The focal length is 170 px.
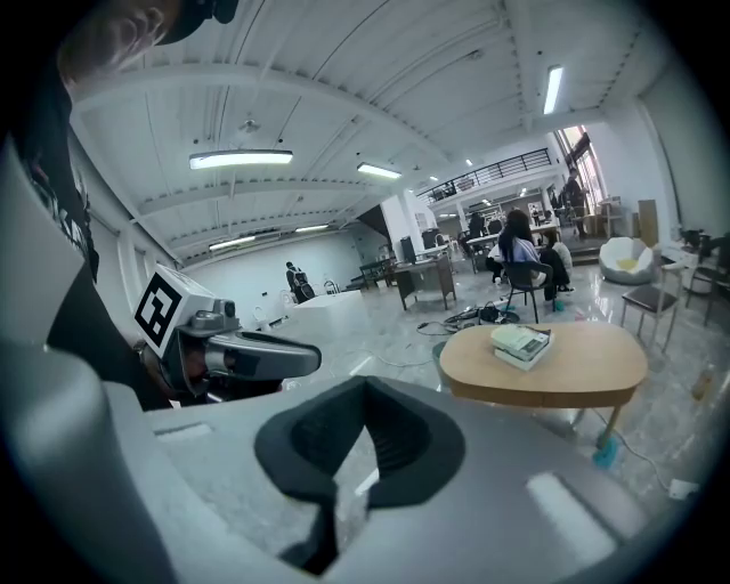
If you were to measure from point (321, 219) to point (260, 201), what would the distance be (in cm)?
213.8

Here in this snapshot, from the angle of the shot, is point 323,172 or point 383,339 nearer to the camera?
point 383,339

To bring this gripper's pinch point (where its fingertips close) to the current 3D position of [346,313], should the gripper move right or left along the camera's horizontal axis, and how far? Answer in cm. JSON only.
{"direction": "left", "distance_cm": 32.2}

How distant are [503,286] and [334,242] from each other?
15.129 ft

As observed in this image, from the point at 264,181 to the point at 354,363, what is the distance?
319.3 cm

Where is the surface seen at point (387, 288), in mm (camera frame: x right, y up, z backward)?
(635, 115, -5213)

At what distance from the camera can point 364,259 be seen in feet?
18.691

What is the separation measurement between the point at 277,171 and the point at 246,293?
11.189ft

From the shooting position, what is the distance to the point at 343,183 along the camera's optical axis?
3539 mm

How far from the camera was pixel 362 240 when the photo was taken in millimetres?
5603

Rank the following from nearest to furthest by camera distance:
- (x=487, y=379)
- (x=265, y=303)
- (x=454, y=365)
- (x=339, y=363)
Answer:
(x=487, y=379) → (x=454, y=365) → (x=339, y=363) → (x=265, y=303)

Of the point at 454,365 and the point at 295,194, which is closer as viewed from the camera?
the point at 454,365

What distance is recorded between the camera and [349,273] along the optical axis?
5.532 metres

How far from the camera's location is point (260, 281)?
14.835 feet

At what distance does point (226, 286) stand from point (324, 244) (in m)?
3.087

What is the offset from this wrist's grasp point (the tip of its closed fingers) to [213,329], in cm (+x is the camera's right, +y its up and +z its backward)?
(-14.7, 1.5, -3.2)

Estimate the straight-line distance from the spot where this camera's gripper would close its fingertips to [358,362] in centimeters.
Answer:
190.7

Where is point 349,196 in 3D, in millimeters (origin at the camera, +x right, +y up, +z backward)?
(-471, 2665, -4455)

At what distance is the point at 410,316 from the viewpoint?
263.8cm

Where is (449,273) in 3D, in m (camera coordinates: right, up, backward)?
(1.309, 0.292, -2.536)

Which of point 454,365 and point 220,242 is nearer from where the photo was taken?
point 454,365

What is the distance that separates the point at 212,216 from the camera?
2.612 metres

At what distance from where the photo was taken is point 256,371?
132 mm

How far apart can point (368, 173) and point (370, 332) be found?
134.73 inches

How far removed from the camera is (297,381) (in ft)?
5.847

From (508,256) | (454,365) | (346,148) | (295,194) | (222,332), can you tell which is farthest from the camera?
(295,194)

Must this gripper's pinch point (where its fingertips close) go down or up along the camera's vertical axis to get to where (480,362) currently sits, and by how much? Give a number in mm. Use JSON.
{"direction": "down", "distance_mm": 276}
